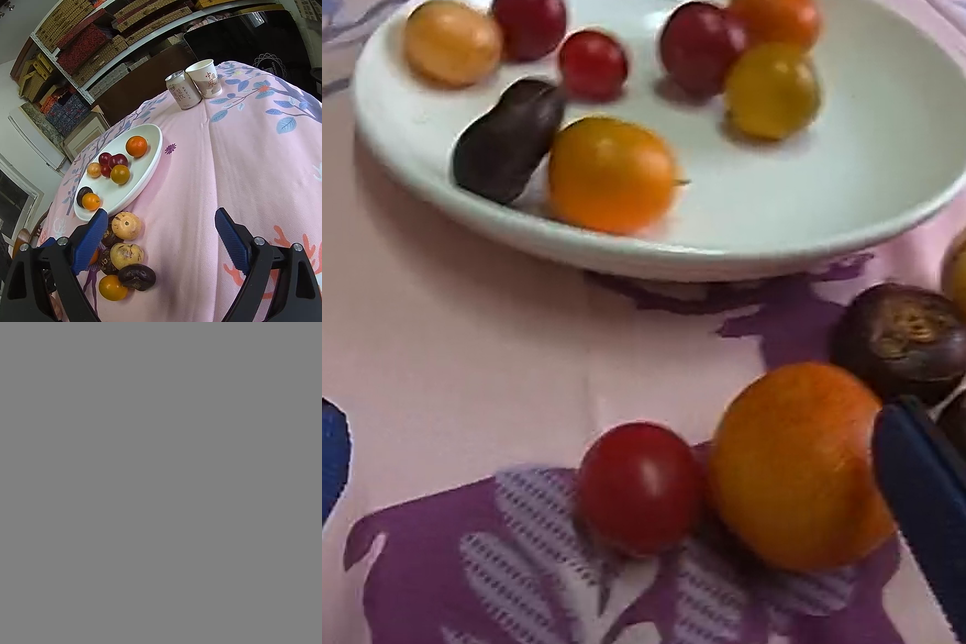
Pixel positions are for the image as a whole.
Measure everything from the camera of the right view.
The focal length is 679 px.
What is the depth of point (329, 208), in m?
0.233
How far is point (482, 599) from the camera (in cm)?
13.5
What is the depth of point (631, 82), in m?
0.296
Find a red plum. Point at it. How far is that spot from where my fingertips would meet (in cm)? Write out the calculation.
Where the fingertips would meet: at (607, 399), depth ≈ 13.1 cm
Red plum: at (641, 487), depth ≈ 13.5 cm
Forward = object depth - fingertip depth = 13.5 - 13.1 = 0.4 cm
Right of the fingertips ≈ 0.7 cm
Down from the fingertips ≈ 2.1 cm
Total distance = sqrt(forward^2 + right^2 + down^2) = sqrt(0.4^2 + 0.7^2 + 2.1^2) = 2.2 cm
